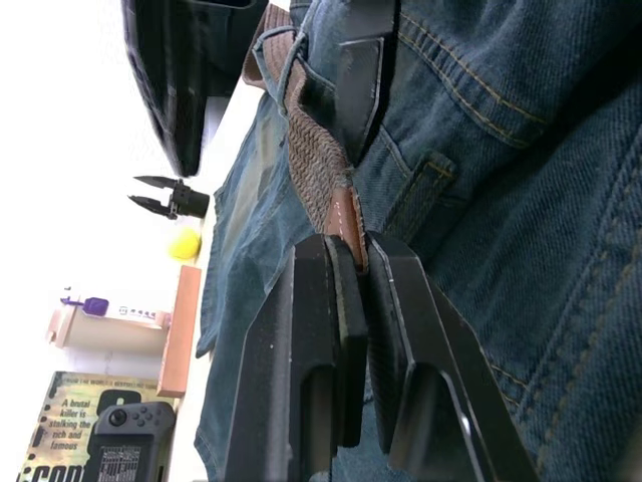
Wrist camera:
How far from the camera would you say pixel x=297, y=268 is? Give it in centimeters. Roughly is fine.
7 cm
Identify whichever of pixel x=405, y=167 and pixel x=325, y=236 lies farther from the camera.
pixel x=405, y=167
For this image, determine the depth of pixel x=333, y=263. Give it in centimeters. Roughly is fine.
8 cm
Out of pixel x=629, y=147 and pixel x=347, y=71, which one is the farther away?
pixel x=347, y=71
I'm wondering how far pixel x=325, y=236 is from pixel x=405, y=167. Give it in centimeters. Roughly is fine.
8 cm
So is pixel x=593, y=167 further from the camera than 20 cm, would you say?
no
